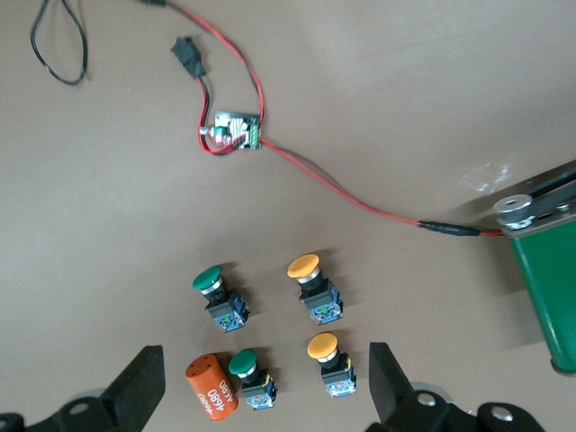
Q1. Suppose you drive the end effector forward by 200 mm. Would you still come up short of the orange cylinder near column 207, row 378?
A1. yes

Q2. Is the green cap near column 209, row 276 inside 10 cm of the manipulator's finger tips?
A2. no

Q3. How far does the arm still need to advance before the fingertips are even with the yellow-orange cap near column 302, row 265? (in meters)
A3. 0.226 m ahead.

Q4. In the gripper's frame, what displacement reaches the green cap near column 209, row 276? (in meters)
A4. It's 0.088 m to the left, 0.028 m down and 0.252 m forward in the gripper's frame.

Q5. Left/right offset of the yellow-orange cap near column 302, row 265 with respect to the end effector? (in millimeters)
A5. Looks like 23 mm to the right.

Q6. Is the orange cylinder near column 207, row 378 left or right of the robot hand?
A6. Left, that's it.

